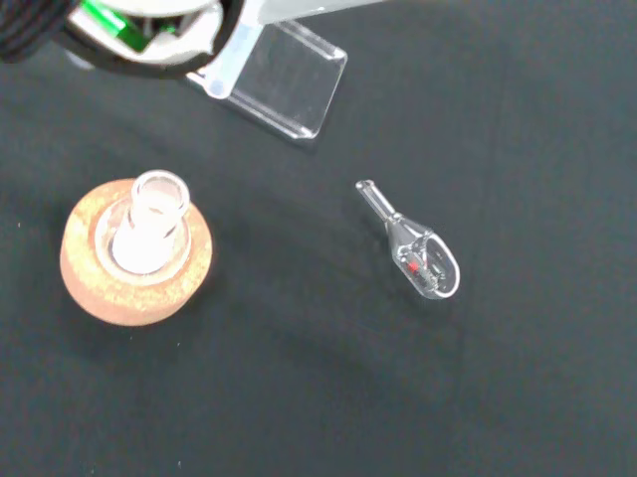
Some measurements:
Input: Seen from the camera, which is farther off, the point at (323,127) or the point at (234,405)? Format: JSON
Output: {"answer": "point at (323,127)"}
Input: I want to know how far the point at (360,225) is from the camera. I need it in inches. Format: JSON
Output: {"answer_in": 17.8}
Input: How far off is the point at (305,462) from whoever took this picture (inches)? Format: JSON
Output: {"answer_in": 14.4}
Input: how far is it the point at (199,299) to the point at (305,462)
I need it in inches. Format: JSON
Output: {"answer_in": 4.6}
